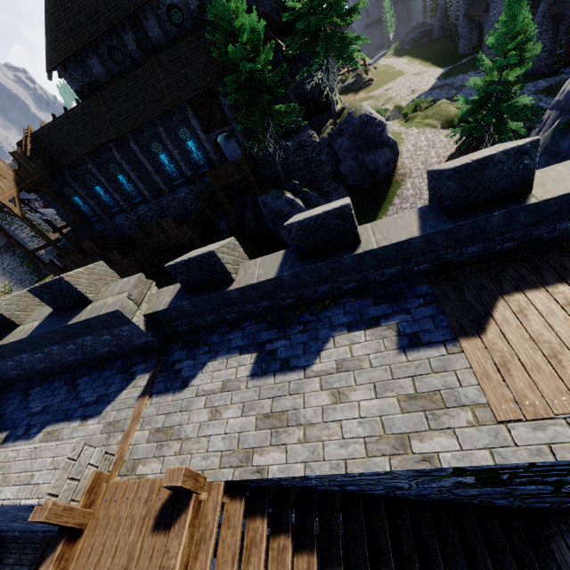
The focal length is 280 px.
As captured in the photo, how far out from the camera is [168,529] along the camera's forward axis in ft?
14.2

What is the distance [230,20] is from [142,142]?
12613mm

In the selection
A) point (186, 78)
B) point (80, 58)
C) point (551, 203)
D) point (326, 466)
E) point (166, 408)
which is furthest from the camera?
point (80, 58)

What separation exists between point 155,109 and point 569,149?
88.9 feet

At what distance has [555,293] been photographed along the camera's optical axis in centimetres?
466

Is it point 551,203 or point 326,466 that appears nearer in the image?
point 326,466

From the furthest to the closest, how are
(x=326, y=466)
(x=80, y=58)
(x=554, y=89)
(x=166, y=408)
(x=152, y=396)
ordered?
(x=554, y=89)
(x=80, y=58)
(x=152, y=396)
(x=166, y=408)
(x=326, y=466)

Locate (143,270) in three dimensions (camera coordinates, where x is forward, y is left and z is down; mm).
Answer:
(29359, 14542, -1514)

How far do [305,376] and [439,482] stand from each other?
8.30 ft

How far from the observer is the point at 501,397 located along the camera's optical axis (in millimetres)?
3955

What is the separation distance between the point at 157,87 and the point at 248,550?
2825cm

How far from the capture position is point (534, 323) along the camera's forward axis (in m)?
4.46

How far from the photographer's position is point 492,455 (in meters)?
3.61

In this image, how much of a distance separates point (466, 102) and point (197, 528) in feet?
88.3

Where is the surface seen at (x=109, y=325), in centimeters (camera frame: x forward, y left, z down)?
(720, 442, 102)

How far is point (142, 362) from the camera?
25.5 feet

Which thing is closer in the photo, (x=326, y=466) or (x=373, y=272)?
(x=326, y=466)

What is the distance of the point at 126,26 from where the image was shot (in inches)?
857

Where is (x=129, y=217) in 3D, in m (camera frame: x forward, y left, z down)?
(29.39, 16.03, -6.93)

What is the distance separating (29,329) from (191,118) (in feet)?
68.8

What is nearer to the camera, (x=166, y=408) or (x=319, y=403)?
(x=319, y=403)

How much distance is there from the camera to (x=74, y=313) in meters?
7.58

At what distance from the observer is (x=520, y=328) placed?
14.8 feet
